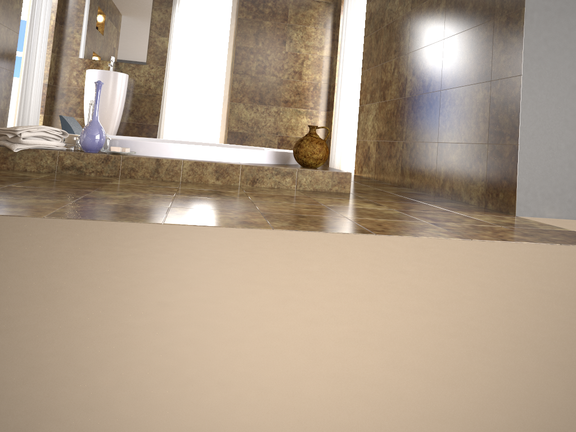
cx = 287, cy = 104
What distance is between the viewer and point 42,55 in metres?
5.09

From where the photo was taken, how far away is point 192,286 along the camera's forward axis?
0.87 meters

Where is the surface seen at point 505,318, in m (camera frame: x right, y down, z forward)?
(0.37, 0.37, 0.84)

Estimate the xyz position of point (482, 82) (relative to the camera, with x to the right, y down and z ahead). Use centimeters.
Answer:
(114, -12, 284)

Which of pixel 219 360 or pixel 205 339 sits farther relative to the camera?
pixel 205 339

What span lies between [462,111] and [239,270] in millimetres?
2371

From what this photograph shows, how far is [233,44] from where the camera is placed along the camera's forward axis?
20.4 feet

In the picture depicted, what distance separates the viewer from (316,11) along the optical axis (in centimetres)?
630

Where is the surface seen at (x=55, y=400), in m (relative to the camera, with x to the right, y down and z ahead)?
(-0.23, 0.29, 0.48)

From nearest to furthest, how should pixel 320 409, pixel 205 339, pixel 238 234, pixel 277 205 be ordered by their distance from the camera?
pixel 320 409 < pixel 205 339 < pixel 238 234 < pixel 277 205

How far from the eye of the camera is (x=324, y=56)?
247 inches

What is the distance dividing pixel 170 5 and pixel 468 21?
396 cm

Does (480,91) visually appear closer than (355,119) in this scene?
Yes

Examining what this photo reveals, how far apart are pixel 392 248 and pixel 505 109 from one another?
1.55m

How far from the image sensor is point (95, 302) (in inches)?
29.6

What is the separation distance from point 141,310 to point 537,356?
0.58m

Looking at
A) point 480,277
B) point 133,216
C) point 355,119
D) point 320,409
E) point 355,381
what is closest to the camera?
point 320,409

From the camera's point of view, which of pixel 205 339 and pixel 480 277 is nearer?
pixel 205 339

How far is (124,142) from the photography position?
9.56ft

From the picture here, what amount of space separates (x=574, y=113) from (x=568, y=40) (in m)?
0.39

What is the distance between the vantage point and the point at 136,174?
2.72 m

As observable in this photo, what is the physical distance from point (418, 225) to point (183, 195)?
3.30 feet

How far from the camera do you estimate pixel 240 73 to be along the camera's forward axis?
6076 millimetres
